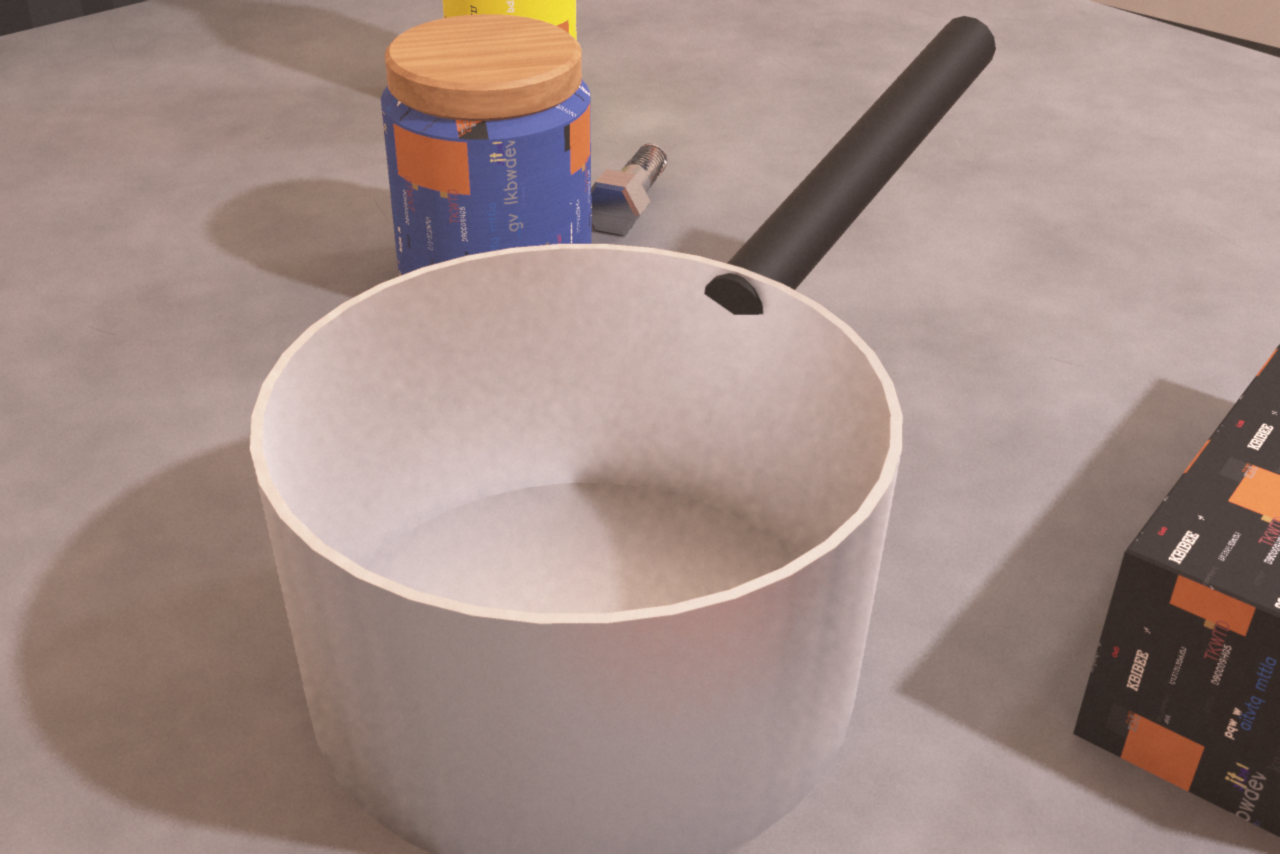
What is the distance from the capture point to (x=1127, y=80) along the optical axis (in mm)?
800

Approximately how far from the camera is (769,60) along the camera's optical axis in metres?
0.818

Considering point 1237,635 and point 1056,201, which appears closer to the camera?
point 1237,635

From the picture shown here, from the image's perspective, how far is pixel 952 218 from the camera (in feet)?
2.172

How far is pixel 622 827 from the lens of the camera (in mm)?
349

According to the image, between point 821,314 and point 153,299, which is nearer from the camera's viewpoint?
point 821,314

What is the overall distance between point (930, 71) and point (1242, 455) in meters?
0.181

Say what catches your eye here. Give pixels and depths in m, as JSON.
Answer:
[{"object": "jar", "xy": [486, 138], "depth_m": 0.527}]

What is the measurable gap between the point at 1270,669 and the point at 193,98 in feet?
2.040

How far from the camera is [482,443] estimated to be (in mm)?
471

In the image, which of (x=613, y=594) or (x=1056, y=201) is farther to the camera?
(x=1056, y=201)

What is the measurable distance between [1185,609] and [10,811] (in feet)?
1.032

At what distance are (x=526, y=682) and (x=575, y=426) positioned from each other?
0.170 meters

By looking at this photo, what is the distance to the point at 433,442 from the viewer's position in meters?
0.459

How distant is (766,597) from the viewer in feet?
1.041

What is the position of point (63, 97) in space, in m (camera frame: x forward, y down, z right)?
(0.763, -0.179, -0.312)

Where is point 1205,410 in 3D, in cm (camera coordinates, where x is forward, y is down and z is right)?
(53.7, -0.6, 21.6)

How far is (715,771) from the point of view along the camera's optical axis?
34.7cm
